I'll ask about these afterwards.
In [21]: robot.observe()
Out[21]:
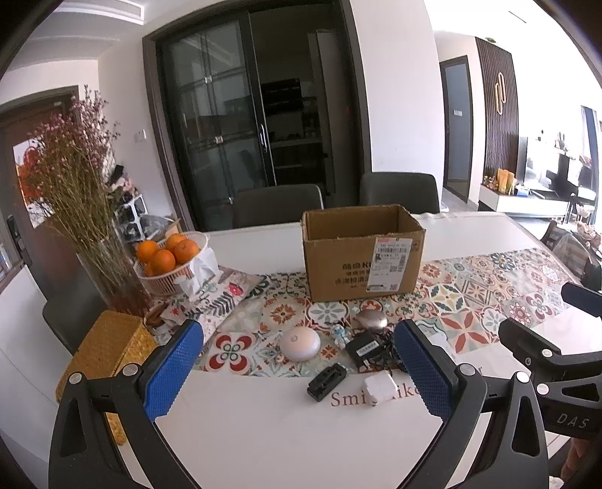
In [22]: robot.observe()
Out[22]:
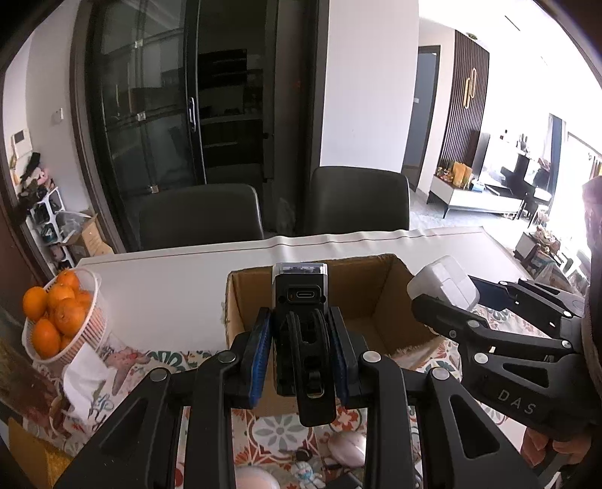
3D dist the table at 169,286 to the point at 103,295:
0.196 m
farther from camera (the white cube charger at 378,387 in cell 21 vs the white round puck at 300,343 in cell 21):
the white round puck
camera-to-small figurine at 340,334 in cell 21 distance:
0.393 m
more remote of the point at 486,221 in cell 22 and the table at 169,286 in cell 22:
the point at 486,221 in cell 22
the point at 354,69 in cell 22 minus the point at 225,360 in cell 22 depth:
0.890 m
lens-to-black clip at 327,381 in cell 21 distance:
0.310 m
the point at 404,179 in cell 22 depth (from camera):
0.763 m
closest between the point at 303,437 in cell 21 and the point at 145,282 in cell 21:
the point at 303,437 in cell 21
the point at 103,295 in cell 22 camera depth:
0.407 m
